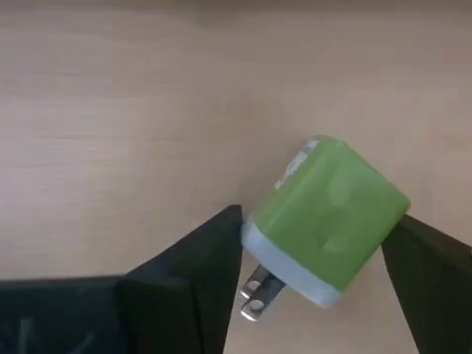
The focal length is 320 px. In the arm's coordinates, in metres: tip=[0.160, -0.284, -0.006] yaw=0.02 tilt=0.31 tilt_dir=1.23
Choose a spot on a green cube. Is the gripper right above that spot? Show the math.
Green cube: pixel (324, 210)
Going straight down, the gripper lands at: (315, 230)
Offset right in the picture ≈ -0.002 m
Offset up in the picture ≈ 0.011 m
Picture right, in the arm's axes = (cos(yaw), sin(yaw)) = (cos(0.02), sin(0.02)) = (1.000, 0.020)
Picture up, in the arm's axes = (-sin(yaw), cos(yaw)) = (-0.020, 1.000)
Move = offset right × picture right + offset up × picture up = -0.002 × (1.000, 0.020) + 0.011 × (-0.020, 1.000) = (-0.002, 0.011) m
New position = tip + move = (0.160, -0.284) + (-0.002, 0.011) = (0.158, -0.273) m
Length of the move = √((-0.002)² + 0.011²) = 0.011 m
Lined up (within 0.02 m)? 0.011 < 0.02, so yes
